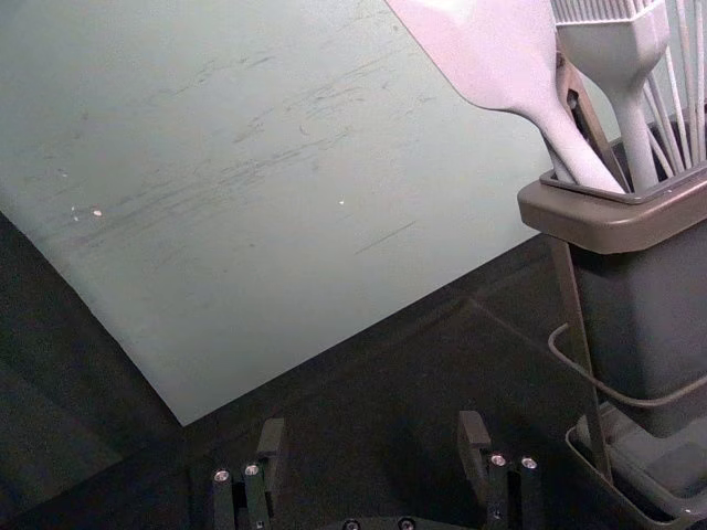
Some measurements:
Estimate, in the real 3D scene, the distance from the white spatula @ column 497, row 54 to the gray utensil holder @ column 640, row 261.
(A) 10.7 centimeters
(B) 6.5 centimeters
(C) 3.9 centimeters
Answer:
(A)
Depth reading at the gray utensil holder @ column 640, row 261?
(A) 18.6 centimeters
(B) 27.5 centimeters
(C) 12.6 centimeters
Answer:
(A)
